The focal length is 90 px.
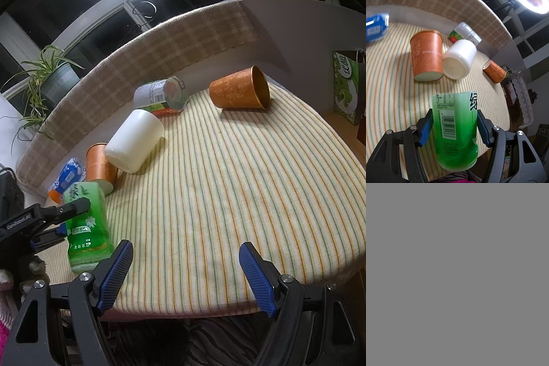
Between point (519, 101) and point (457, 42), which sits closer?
point (457, 42)

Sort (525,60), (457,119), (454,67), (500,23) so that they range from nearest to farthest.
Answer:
(457,119) < (454,67) < (500,23) < (525,60)

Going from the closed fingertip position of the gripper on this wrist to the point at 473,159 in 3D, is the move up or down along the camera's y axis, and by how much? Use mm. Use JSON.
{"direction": "down", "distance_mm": 61}

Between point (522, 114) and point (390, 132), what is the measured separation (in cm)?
126.2

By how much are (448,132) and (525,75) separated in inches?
52.97

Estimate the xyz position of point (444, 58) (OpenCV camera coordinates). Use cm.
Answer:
(-2.4, -6.3, 15.9)

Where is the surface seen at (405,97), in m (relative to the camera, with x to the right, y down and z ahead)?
(-0.088, 0.011, 0.128)

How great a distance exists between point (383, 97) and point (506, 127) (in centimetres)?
41.6

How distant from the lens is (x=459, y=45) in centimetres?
17.4

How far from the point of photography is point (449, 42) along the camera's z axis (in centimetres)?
26.5

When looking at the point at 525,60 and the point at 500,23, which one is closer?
the point at 500,23

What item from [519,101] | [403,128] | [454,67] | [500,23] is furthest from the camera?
[519,101]

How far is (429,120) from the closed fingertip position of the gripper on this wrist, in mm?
45

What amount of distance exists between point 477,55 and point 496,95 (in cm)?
19.4

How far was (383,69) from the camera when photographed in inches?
4.41

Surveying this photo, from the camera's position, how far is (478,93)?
258 mm

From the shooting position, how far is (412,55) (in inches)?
4.84

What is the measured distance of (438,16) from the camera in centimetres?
20.1

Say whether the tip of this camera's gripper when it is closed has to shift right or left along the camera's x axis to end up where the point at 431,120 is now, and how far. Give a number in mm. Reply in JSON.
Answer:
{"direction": "left", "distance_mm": 27}

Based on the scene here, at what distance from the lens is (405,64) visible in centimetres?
14.5

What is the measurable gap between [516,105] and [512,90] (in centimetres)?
37.2

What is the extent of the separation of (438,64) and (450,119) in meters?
0.09

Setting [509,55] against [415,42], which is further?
[509,55]

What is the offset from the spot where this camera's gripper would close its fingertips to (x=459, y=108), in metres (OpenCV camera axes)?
(0.008, -0.015, -0.047)

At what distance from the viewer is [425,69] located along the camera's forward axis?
11.8 centimetres

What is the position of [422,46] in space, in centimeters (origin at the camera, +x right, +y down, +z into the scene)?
(-5.5, -7.1, 11.8)

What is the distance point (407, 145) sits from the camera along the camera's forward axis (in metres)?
0.05
